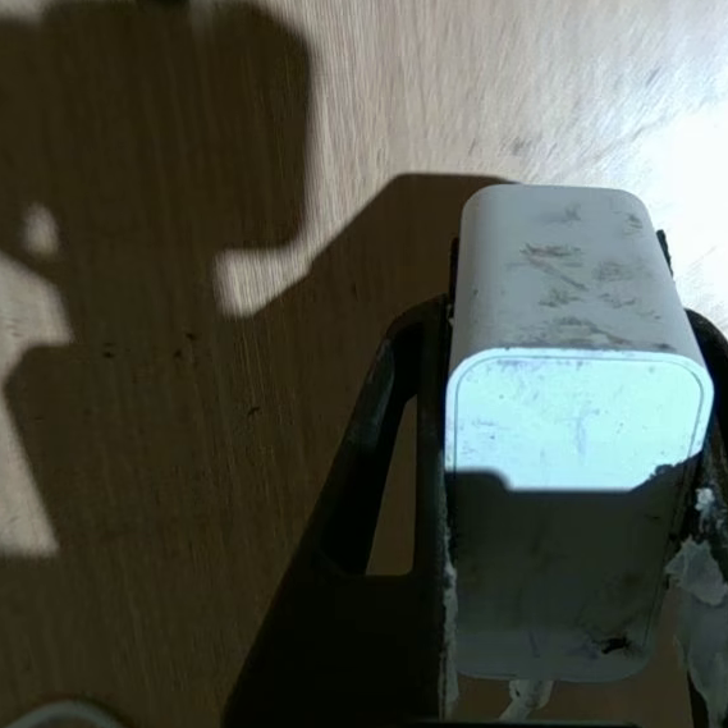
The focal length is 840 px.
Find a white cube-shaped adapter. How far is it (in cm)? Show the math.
Position in the image: (577, 395)
Endpoints: (446, 429), (703, 439)
Size in the image = sqrt((703 - 446)^2 + (439 - 429)^2) = 257 px
Actual size ≈ 3.0 cm
Distance from the camera = focal length * actual size / size in the image = 840 * 3.0 / 257 = 9.8 cm
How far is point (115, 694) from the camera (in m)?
0.196
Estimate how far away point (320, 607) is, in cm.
7.6
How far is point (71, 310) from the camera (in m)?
0.170
